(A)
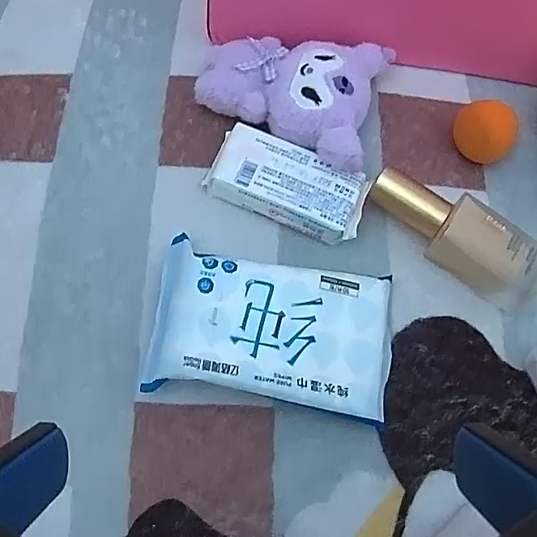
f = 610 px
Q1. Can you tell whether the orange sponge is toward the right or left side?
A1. right

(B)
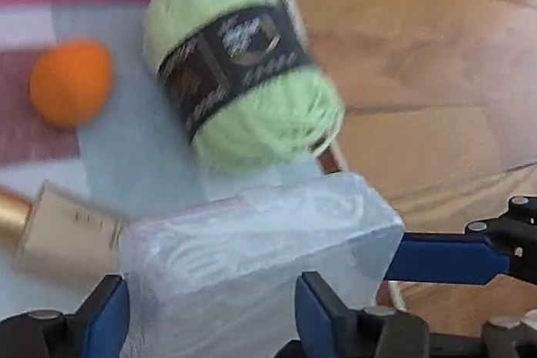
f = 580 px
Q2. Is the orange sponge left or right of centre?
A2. left

